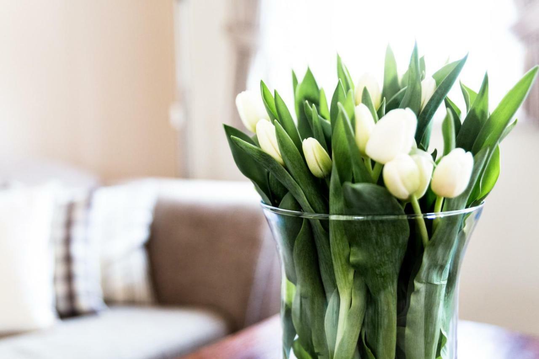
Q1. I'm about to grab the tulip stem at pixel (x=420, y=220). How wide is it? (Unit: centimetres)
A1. 0.8 centimetres

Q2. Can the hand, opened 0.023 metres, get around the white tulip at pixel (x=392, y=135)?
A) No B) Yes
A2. A) No

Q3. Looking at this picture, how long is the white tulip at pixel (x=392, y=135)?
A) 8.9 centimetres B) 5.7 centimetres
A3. B) 5.7 centimetres

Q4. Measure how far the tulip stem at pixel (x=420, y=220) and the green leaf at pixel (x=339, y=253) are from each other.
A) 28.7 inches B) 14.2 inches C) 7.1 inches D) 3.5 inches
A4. D) 3.5 inches

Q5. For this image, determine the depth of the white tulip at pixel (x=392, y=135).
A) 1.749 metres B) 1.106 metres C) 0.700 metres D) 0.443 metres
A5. C) 0.700 metres

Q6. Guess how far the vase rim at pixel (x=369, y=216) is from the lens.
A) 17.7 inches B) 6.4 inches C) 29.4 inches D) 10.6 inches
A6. C) 29.4 inches

